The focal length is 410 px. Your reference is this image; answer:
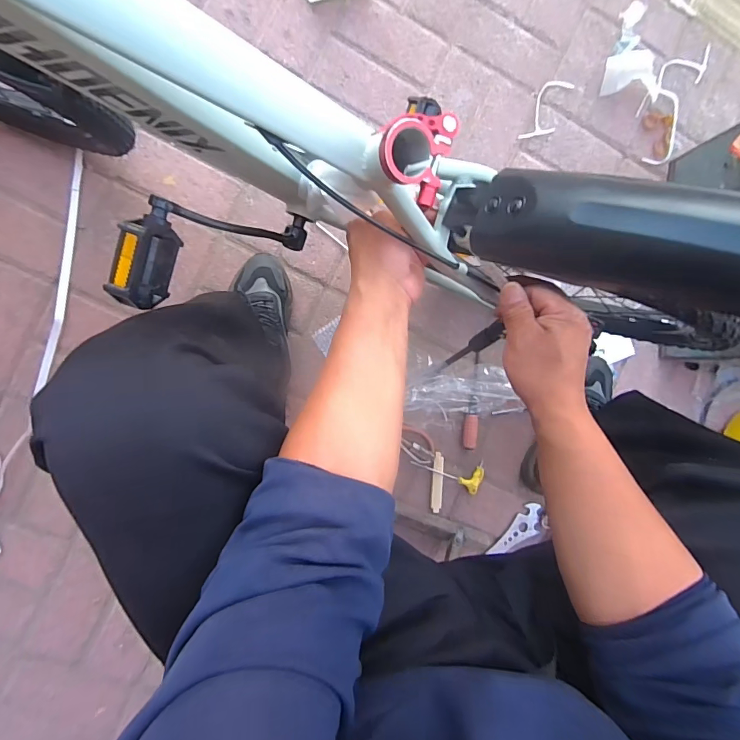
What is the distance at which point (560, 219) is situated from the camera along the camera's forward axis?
272mm

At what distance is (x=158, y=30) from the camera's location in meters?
0.225

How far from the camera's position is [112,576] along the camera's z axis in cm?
28.6

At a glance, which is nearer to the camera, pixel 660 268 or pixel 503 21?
pixel 660 268

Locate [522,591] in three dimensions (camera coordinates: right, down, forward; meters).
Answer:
(0.157, 0.228, 0.423)

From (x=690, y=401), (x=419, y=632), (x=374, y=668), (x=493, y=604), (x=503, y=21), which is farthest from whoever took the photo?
(x=690, y=401)

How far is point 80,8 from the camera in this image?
0.207 metres

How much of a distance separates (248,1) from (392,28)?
0.818ft

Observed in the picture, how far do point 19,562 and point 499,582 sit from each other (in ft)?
2.710

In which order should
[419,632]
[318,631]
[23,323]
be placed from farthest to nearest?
[23,323]
[419,632]
[318,631]

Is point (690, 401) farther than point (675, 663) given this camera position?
Yes

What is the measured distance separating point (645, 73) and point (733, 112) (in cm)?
23.1

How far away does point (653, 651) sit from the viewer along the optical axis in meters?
0.294

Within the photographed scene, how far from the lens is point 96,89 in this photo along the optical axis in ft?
0.977

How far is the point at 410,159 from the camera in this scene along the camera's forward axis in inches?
12.11

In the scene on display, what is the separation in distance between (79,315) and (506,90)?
2.851ft

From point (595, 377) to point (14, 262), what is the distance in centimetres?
103.3

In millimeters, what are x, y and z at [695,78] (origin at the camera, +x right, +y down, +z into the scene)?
(646, -578, 818)

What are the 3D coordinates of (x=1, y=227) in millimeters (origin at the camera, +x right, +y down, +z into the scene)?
(-603, -233, 674)

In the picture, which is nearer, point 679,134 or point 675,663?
point 675,663

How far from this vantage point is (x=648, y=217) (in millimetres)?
248

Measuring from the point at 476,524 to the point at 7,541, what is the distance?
2.762 feet

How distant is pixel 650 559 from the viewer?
312 millimetres
